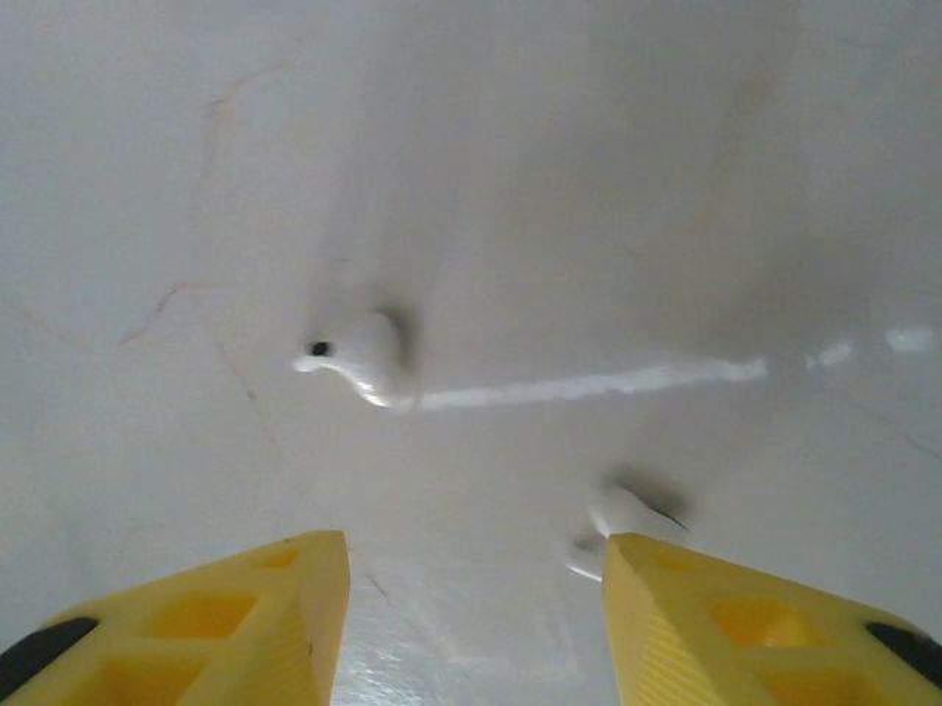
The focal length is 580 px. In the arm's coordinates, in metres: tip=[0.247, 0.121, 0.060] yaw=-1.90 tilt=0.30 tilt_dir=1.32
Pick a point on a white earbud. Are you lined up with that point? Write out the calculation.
White earbud: at (361, 352)
Spot straight below the gripper: (537, 403)
Gap right in the picture ≈ -0.039 m
Gap up in the picture ≈ 0.012 m
Picture right, in the arm's axes = (cos(yaw), sin(yaw)) = (cos(-1.90), sin(-1.90)) = (-0.323, -0.946)
Picture up, in the arm's axes = (-sin(yaw), cos(yaw)) = (0.946, -0.323)
Move = gap right · picture right + gap up · picture up = -0.039 · (-0.323, -0.946) + 0.012 · (0.946, -0.323) = (0.024, 0.033) m
New position = tip + move = (0.247, 0.121) + (0.024, 0.033) = (0.271, 0.154) m
Distance to move = √(0.024² + 0.033²) = 0.041 m
Lined up (within 0.02 m)? 0.041 ≥ 0.02, so no
